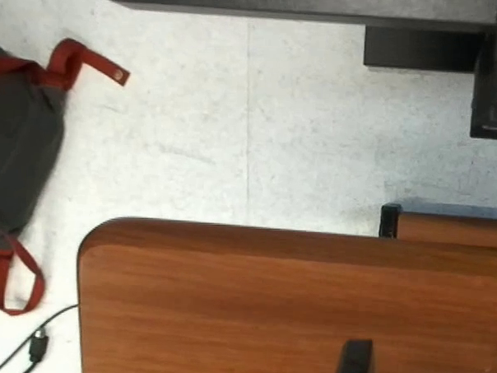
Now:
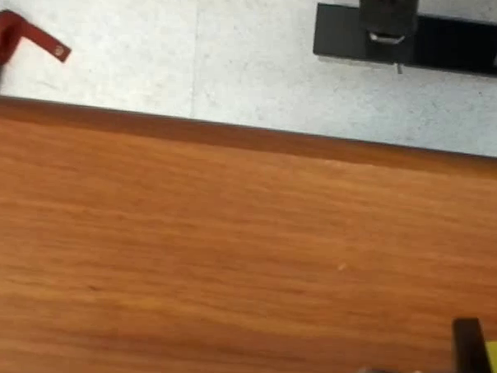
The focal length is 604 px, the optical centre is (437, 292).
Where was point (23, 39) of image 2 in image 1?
[84, 66]
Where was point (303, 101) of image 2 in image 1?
[355, 112]
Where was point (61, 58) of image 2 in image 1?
[121, 81]
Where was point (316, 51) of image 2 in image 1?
[366, 62]
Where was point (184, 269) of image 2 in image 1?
out of view
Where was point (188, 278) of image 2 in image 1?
out of view
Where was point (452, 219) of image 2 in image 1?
out of view
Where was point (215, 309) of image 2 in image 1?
out of view
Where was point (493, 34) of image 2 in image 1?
out of view
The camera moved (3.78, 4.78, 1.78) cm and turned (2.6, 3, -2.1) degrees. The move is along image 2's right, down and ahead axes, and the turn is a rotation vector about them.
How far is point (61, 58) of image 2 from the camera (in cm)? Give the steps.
Match in image 1: (121, 81)
Lens distortion: small
With the camera's turn undone = (121, 81) rotated by (-2.6, -3, 2.1) degrees = (92, 94)
Shift in y = 94 − 58 = 36 px
Pixels from centre = 94 − 292 = -198 px
Depth = (focal length × move down − pixels from centre × move ahead) / shift = (604 × 4.78 − (-198) × 1.78) / 36 = (2887.12 − (-352.44)) / 36 = 3239.56 / 36 = 90.0 cm
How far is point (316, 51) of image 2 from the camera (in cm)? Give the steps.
Match in image 1: (366, 62)
Lens distortion: small
With the camera's turn undone = (366, 62) rotated by (-2.6, -3, 2.1) degrees = (343, 88)
Shift in y = 88 − 51 = 37 px
Pixels from centre = 88 − 292 = -204 px
Depth = (focal length × move down − pixels from centre × move ahead) / shift = (604 × 4.78 − (-204) × 1.78) / 37 = (2887.12 − (-363.12)) / 37 = 3250.24 / 37 = 87.8 cm
